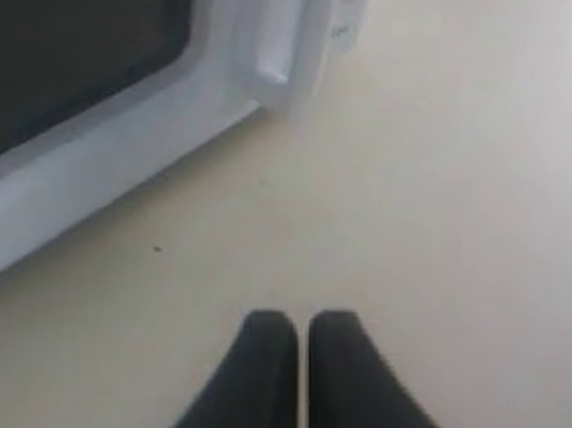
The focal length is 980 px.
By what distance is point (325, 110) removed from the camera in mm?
580

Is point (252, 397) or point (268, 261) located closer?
point (252, 397)

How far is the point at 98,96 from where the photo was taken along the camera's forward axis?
0.448 m

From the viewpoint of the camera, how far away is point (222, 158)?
53.9 centimetres

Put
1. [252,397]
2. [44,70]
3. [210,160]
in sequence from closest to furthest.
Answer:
[252,397] → [44,70] → [210,160]

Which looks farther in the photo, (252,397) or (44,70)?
(44,70)

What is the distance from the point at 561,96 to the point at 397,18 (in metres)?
0.121

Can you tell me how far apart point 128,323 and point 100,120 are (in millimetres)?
94

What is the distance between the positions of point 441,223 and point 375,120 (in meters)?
0.086

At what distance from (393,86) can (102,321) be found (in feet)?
0.817

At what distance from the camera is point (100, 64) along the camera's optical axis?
0.434 m

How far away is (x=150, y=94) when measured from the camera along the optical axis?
475 millimetres

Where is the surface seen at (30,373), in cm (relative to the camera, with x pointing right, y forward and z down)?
(-11.0, 43.1, 6.8)

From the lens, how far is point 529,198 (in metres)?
0.554

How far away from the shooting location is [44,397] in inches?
16.68

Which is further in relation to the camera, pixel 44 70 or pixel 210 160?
pixel 210 160

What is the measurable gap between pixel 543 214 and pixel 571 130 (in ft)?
0.272

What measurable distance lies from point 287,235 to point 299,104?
0.077 metres

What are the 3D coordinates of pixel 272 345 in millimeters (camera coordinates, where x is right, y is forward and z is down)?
(-1, 106, 14)

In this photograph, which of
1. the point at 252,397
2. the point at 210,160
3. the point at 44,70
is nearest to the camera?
the point at 252,397

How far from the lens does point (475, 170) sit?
0.563 meters

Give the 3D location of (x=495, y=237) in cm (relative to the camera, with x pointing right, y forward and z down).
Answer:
(11.3, 52.8, 1.3)

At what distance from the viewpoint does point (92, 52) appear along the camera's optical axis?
0.424 meters
